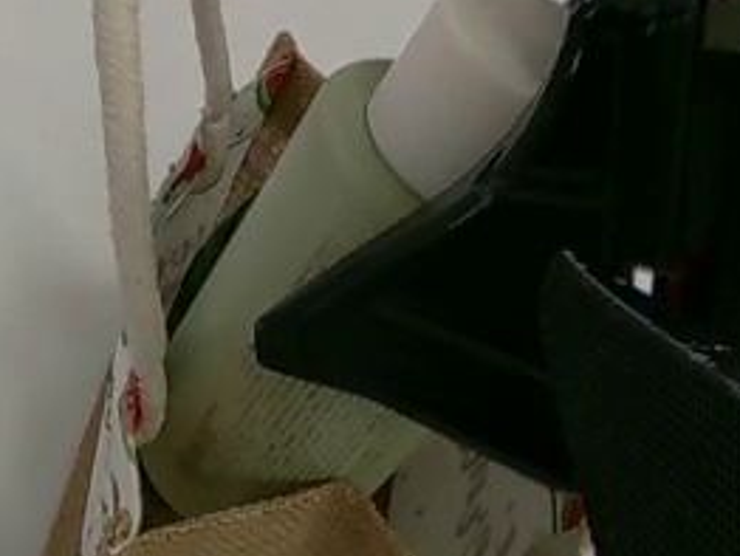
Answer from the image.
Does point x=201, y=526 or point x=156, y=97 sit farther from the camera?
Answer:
point x=156, y=97
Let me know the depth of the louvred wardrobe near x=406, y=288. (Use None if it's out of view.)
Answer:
None
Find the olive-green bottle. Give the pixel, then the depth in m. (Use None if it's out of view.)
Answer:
x=275, y=292, 0.260m
